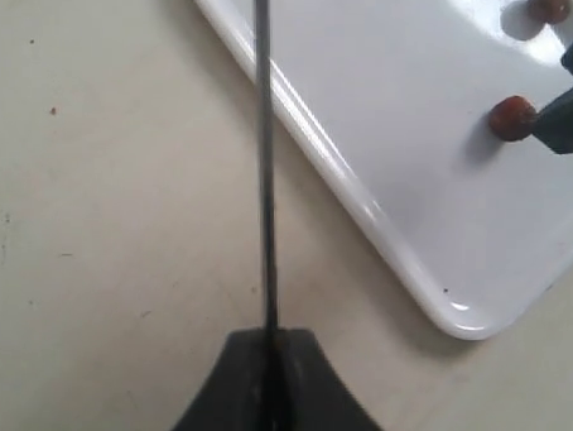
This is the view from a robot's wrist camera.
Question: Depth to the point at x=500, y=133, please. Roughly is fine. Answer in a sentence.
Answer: Looking through the camera, the point at x=500, y=133 is about 346 millimetres away.

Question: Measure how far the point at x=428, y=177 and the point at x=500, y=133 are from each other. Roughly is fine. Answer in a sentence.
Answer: From the point at x=428, y=177 to the point at x=500, y=133 it is 48 millimetres.

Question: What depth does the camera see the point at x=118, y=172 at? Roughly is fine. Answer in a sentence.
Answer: The range from the camera to the point at x=118, y=172 is 293 millimetres.

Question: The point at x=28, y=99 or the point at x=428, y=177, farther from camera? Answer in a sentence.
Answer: From the camera's viewpoint, the farther of the point at x=28, y=99 and the point at x=428, y=177 is the point at x=428, y=177.

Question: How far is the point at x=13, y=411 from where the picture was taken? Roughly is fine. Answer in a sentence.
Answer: The estimated depth of the point at x=13, y=411 from the camera is 268 millimetres.

